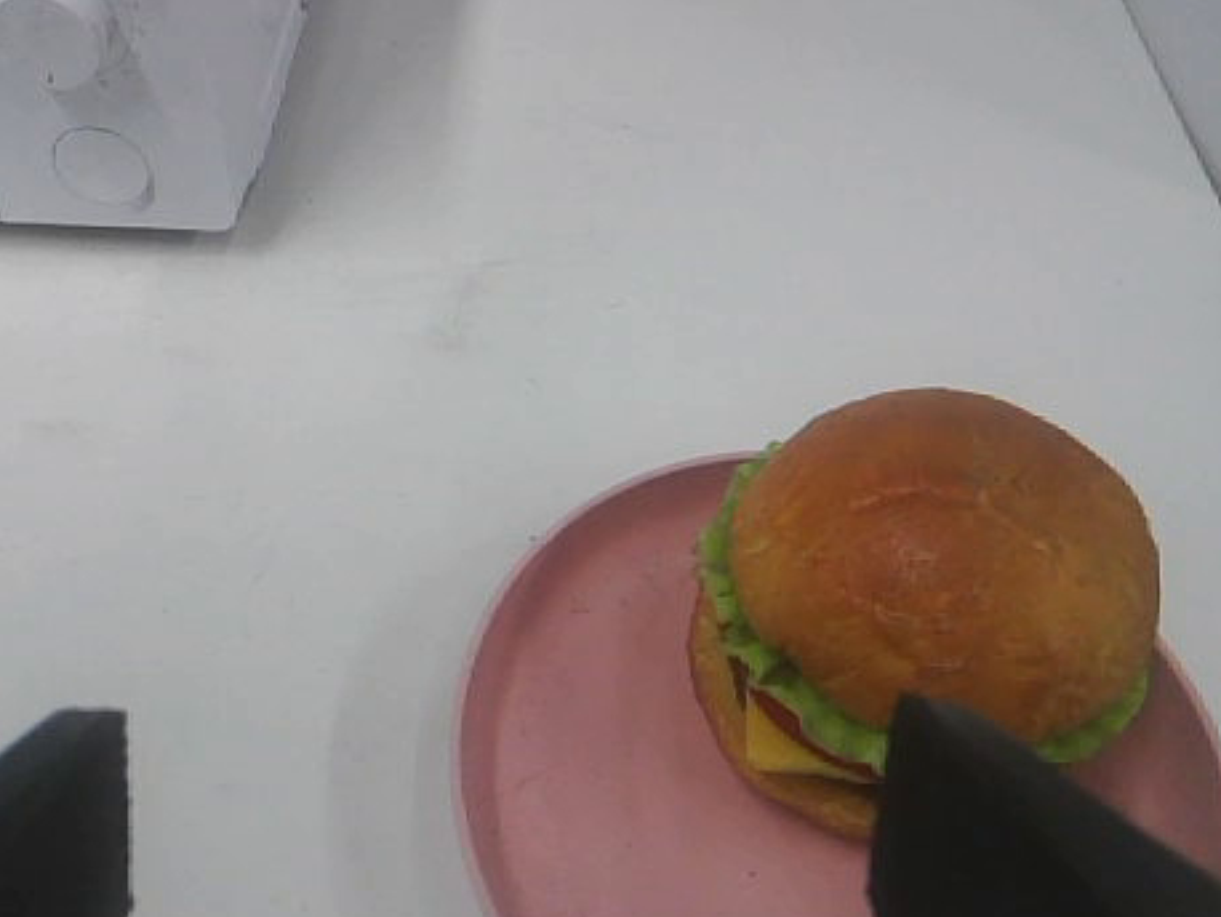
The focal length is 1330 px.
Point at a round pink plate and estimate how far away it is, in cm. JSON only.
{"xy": [611, 881], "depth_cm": 36.3}
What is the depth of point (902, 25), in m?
0.650
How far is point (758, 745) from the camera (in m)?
0.340
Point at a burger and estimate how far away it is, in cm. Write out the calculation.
Pixel: (931, 582)
Opposite edges: (693, 679), (1142, 516)
Span in pixels = √((1142 - 693)² + (679 - 516)²) = 478 px
Physical span ≈ 12.3 cm
Distance from the camera = focal length · physical span / span in pixels = 1330 · 12.3 / 478 = 34.2 cm
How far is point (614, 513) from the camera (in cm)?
41.8
